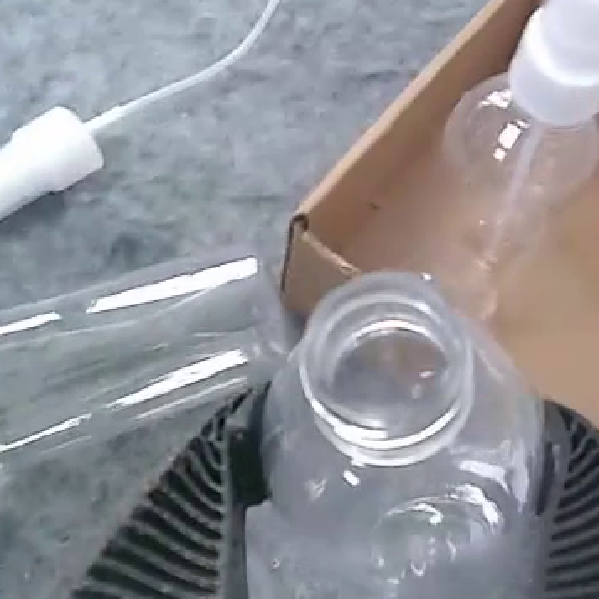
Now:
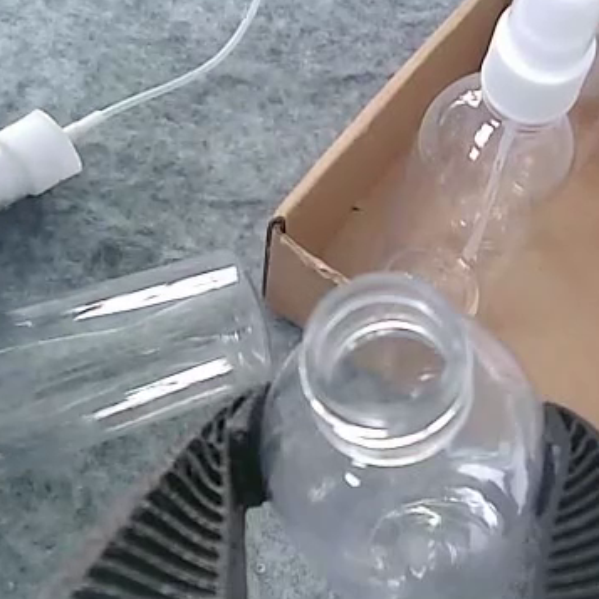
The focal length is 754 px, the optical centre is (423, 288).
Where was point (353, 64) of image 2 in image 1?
[376, 62]
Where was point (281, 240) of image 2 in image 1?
[302, 236]
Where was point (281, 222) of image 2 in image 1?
[303, 218]
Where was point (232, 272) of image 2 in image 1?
[251, 265]
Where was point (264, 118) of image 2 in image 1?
[285, 114]
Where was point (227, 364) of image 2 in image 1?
[242, 356]
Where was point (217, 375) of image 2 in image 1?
[233, 366]
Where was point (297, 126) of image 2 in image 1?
[318, 123]
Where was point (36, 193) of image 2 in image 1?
[58, 189]
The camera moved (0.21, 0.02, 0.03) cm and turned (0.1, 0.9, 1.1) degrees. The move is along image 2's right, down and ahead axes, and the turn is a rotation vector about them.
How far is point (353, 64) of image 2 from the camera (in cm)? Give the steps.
In image 1: (376, 62)
Lens distortion: small
Corrected for the turn = (376, 62) rotated by (-0.1, -0.9, -1.1) degrees = (360, 64)
Disparity in x = 360 − 353 = 7 px, too small to triangulate
Depth ≈ 32.5 cm
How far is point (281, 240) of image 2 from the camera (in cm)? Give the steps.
In image 1: (302, 236)
Lens distortion: small
Corrected for the turn = (302, 236) rotated by (-0.1, -0.9, -1.1) degrees = (289, 240)
Disparity in x = 289 − 281 = 8 px, too small to triangulate
Depth ≈ 21.9 cm
